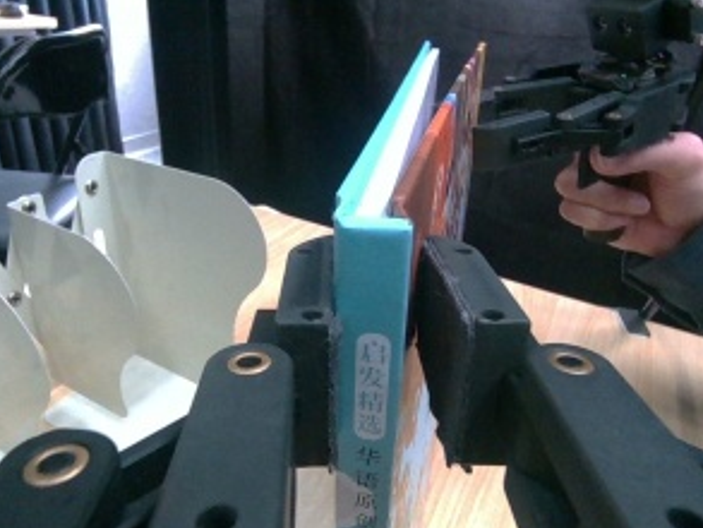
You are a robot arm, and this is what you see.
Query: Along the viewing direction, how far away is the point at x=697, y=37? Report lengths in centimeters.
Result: 27.6
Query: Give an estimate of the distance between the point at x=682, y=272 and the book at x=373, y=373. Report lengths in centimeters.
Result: 35.1
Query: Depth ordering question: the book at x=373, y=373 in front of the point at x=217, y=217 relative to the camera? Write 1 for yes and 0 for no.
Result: 1
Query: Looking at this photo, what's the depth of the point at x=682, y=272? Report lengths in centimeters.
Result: 35.5
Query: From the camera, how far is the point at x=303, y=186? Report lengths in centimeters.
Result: 159.2
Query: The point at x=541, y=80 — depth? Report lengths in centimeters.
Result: 32.9
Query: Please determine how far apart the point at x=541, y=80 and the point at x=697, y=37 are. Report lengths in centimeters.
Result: 8.1
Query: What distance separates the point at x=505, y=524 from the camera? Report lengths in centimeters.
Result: 31.4
